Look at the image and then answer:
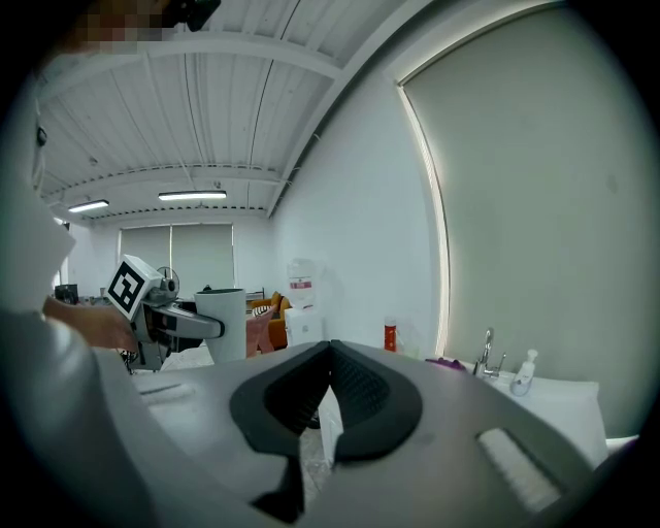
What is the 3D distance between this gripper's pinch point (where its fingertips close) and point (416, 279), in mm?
721

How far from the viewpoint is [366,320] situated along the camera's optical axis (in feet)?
3.316

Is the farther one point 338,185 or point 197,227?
point 197,227

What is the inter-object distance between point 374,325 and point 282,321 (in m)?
1.419

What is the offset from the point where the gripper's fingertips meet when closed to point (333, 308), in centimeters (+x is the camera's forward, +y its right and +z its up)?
(128.8, 4.3, -36.1)

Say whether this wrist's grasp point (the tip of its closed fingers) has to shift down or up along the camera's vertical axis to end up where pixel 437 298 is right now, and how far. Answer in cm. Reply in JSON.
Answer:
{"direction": "down", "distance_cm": 11.2}

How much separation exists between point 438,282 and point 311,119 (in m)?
1.733

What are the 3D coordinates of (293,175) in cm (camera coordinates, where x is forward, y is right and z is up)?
(241.6, -62.0, 150.7)

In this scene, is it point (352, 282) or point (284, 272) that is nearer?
point (352, 282)

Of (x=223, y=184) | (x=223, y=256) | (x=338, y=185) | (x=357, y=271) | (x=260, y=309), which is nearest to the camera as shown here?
(x=357, y=271)

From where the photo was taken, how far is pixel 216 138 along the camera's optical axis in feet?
4.543

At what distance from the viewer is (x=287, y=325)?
140.6 cm

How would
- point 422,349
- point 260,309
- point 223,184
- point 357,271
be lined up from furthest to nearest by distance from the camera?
point 260,309 → point 223,184 → point 357,271 → point 422,349

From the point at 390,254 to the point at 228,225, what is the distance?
458.0cm

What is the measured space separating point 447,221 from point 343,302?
0.927m

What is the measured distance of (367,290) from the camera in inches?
39.35

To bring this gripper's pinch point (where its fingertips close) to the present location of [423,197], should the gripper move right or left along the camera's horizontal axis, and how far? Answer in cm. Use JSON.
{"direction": "right", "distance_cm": 44.4}

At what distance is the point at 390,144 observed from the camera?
74.5cm

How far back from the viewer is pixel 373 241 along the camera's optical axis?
93.3 centimetres

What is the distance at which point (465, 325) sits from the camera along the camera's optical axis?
58.1 centimetres

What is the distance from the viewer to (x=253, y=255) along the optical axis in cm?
407.8

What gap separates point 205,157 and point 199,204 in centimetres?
222.5

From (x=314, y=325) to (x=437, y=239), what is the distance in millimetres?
1200

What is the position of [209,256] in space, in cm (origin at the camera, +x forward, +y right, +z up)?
(369.7, -332.8, 21.1)

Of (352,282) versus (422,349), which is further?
(352,282)

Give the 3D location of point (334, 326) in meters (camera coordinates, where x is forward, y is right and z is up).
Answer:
(1.398, 0.046, -0.587)

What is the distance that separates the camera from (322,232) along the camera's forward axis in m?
1.538
